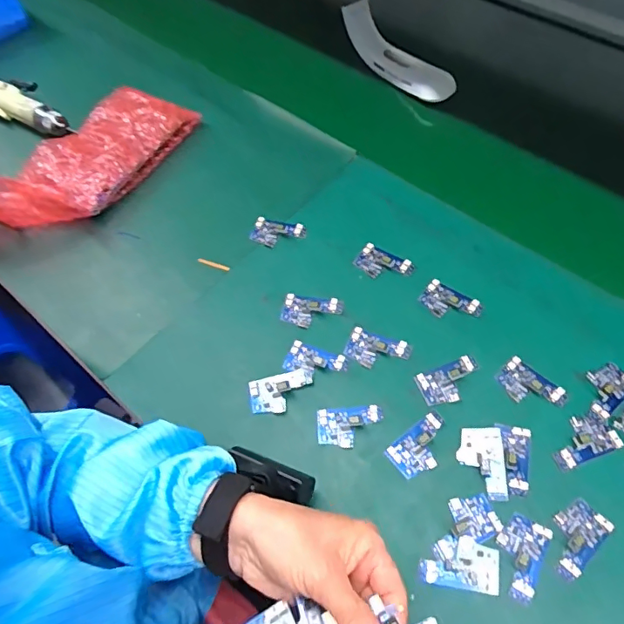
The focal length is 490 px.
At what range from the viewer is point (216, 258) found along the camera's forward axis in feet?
1.815

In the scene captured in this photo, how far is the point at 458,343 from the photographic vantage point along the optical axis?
46.1cm

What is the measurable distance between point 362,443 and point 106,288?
0.330 metres

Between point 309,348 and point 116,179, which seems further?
point 116,179

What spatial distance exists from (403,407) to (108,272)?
1.179ft

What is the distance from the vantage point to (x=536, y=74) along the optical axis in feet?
6.140

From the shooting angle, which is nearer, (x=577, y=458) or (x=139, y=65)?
(x=577, y=458)

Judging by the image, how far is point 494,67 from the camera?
72.69 inches

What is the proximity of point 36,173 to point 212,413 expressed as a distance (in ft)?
1.213

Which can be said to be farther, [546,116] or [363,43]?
[546,116]

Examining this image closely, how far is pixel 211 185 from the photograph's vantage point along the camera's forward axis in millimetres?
616

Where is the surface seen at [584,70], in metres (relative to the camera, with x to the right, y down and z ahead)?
(1.136, -1.005, 2.052)

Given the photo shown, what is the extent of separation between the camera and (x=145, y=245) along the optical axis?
585mm

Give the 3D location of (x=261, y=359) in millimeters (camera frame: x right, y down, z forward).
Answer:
(-48, 47, 481)

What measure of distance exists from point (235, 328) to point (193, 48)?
0.680m

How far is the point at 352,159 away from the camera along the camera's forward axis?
603 millimetres

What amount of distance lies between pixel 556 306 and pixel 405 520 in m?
0.253

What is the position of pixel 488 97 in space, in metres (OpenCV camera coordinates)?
(0.703, -0.851, 1.974)

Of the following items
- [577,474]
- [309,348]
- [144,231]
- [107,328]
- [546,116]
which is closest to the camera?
[577,474]

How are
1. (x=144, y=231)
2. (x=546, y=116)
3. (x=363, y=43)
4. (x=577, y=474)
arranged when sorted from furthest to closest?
(x=546, y=116)
(x=363, y=43)
(x=144, y=231)
(x=577, y=474)

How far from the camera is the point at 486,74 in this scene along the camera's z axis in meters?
1.870

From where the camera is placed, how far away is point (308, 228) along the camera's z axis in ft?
1.826

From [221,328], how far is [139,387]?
97 mm
